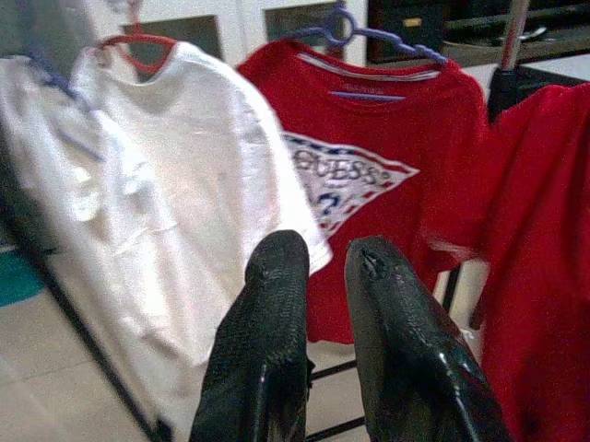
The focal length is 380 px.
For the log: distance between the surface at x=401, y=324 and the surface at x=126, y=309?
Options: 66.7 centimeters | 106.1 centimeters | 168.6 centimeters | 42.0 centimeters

42.0 centimeters

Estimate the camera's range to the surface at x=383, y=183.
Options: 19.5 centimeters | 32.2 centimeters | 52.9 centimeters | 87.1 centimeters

52.9 centimeters

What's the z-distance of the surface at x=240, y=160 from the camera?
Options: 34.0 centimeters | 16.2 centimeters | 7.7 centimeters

34.0 centimeters

